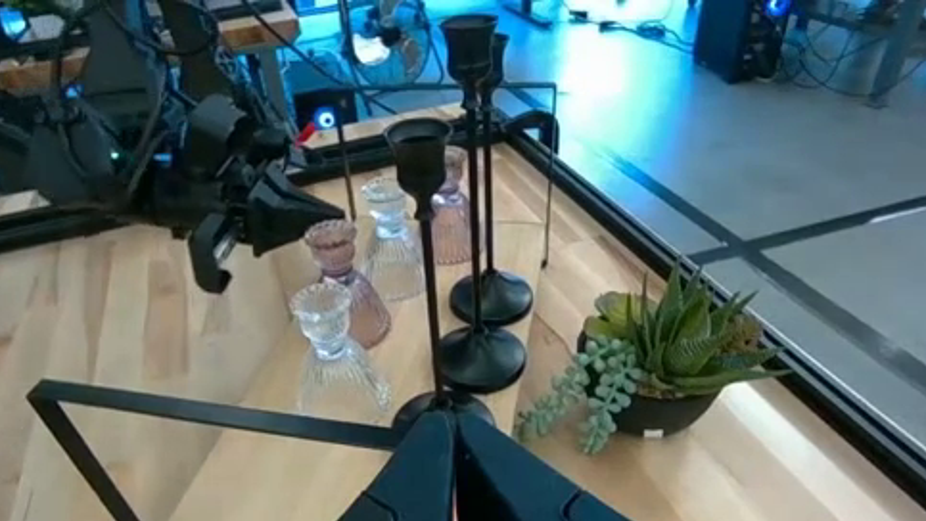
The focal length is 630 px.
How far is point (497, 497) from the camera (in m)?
0.078
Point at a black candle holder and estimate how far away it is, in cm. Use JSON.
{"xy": [416, 136], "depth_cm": 37.0}
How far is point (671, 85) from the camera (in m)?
3.276
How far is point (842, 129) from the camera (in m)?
2.672
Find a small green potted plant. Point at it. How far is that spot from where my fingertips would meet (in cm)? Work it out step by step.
Where the fingertips would meet: pixel (462, 451), depth ≈ 10.9 cm
Small green potted plant: pixel (668, 347), depth ≈ 39.3 cm
Forward = object depth − fingertip depth = 39.3 − 10.9 = 28.4 cm
Right of the fingertips ≈ 15.7 cm
Down from the fingertips ≈ -1.7 cm
Distance = √(forward² + right² + down²) = √(28.4² + 15.7² + (-1.7)²) = 32.5 cm
